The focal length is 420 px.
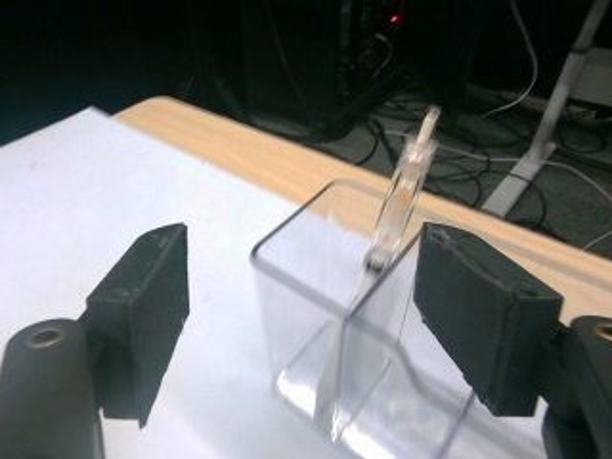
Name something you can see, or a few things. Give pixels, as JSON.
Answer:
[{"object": "clear holder", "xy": [341, 316]}]

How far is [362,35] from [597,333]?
1.739m

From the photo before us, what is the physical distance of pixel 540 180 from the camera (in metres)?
1.441

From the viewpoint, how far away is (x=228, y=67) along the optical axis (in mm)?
1469

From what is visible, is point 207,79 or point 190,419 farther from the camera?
point 207,79

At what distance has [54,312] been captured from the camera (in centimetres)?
25.5

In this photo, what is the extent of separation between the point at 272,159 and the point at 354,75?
1360 mm

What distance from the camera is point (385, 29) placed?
1770 millimetres

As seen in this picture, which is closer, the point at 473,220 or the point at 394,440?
the point at 394,440

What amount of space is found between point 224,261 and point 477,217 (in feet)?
0.696

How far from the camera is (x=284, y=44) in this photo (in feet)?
4.607

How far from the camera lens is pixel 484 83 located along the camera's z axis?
1773mm

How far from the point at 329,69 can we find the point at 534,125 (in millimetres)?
857

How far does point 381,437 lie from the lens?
163 mm

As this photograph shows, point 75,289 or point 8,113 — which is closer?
point 75,289

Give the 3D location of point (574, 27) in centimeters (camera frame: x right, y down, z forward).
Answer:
(92.2, -69.8, 151.9)

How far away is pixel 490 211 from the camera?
1291mm

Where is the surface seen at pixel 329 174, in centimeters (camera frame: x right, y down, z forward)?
(2.2, -5.2, 40.3)
